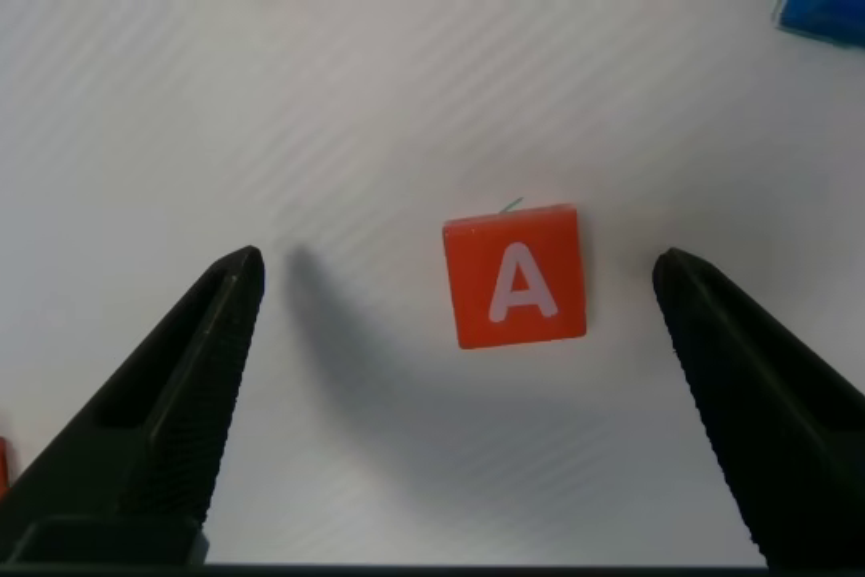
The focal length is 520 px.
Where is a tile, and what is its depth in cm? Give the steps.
Position in the image: (514, 276)
Endpoints: (450, 283), (582, 269)
Apparent span = sqrt((582 - 450)^2 + (283 - 269)^2) = 133 px
Physical span: about 3.0 cm
Distance from the camera = focal length * physical span / apparent span = 520 * 3.0 / 133 = 11.7 cm
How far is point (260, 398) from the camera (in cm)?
14.9
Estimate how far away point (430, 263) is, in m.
0.133
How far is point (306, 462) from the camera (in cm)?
15.3
